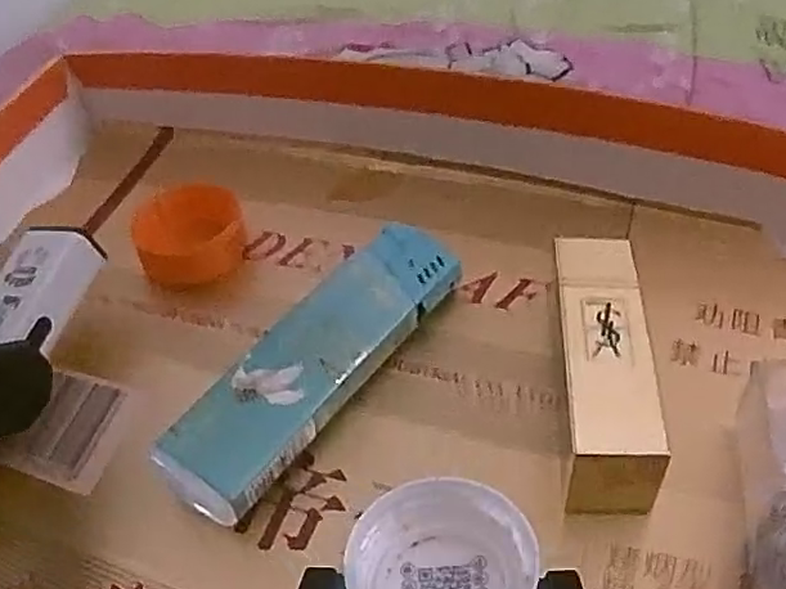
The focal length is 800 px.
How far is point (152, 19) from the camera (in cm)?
31.0
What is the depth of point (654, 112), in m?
0.184
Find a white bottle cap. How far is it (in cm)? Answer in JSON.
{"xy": [444, 584], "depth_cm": 12.5}
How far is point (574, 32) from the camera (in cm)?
27.2
